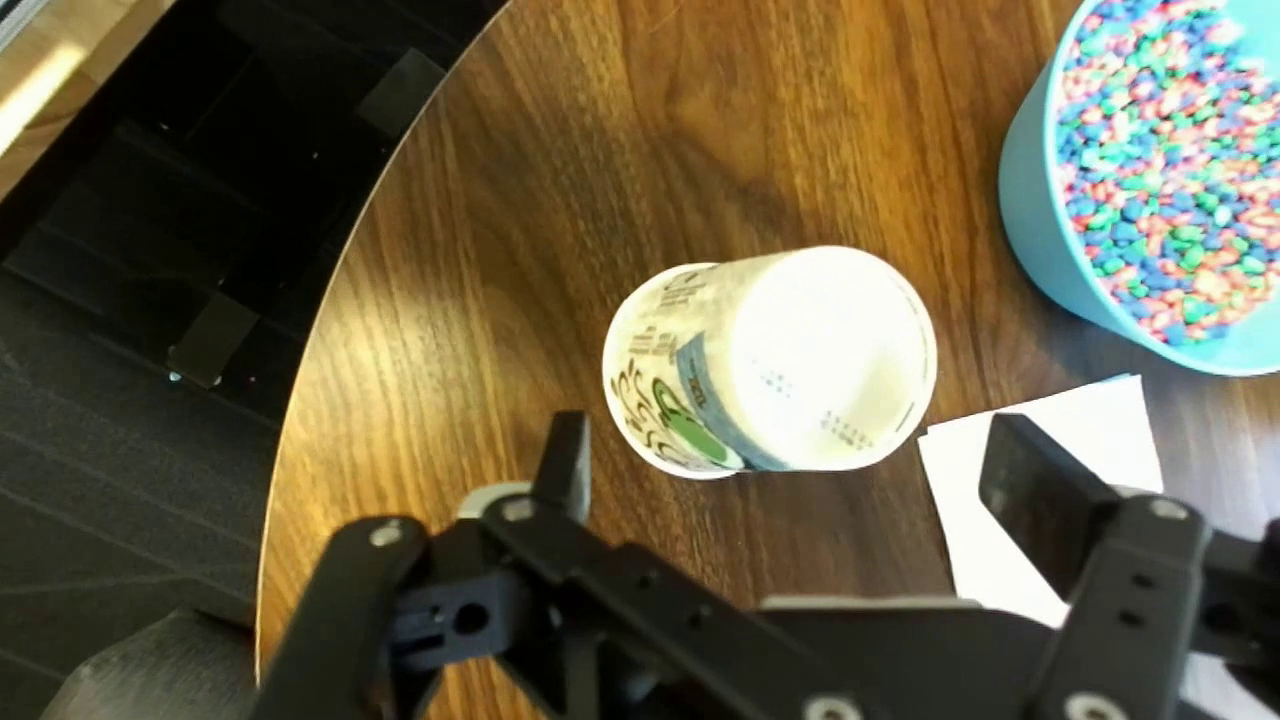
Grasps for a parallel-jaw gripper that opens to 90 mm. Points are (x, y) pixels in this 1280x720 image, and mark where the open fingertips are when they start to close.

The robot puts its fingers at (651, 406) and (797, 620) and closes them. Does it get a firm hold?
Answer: No

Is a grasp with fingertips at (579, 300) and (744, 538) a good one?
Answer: No

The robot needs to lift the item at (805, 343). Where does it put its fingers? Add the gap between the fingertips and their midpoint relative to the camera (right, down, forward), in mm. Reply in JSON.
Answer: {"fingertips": [[743, 231], [774, 499]], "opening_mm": 80, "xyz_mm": [34, 1, 218]}

